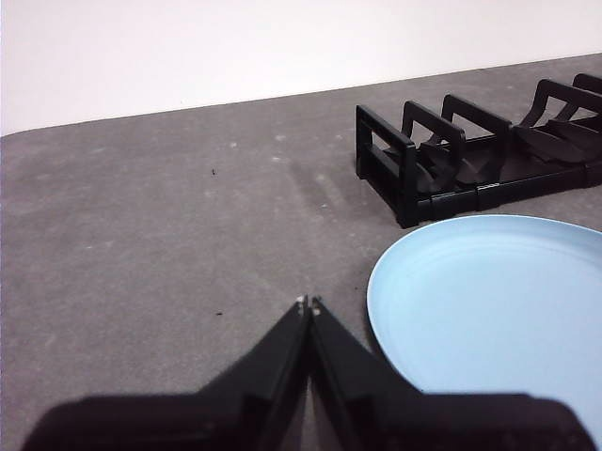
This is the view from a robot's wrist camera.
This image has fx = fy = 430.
Operator: To get my fingers lined up with the blue plate located at column 494, row 315, which way and how far do I move sideways?
Robot: The sideways correction needed to align the end effector with the blue plate located at column 494, row 315 is 12.2cm to the right.
Operator: To get my fingers lined up with the plate rack located at column 480, row 155, which way and how far do I move sideways?
Robot: The sideways correction needed to align the end effector with the plate rack located at column 480, row 155 is 18.6cm to the right.
Operator: how far ahead of the gripper tips is the blue plate located at column 494, row 315 along its axis
Robot: Only counting the approach direction, the blue plate located at column 494, row 315 is forward of the fingertip plane by 12.9cm.
